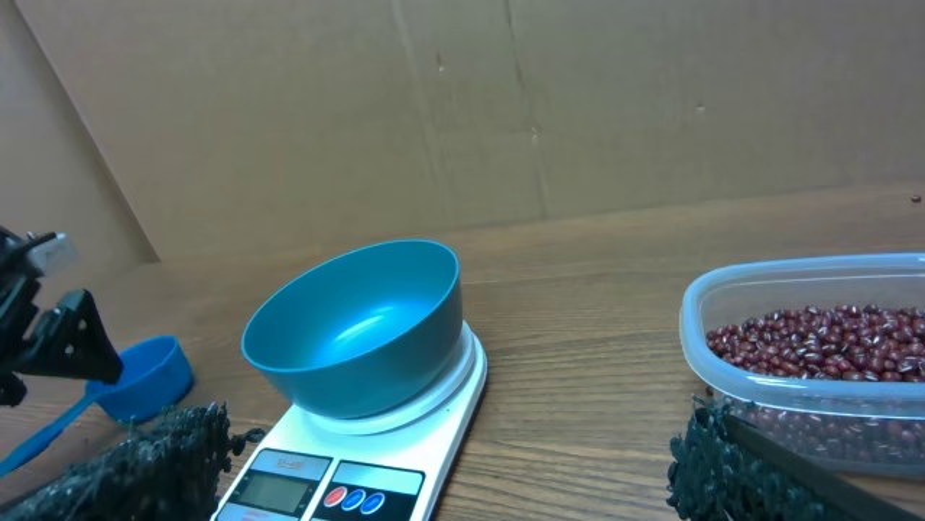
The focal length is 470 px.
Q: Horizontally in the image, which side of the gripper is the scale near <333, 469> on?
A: left
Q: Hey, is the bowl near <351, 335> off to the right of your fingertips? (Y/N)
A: N
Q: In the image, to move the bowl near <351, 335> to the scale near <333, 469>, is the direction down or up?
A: down
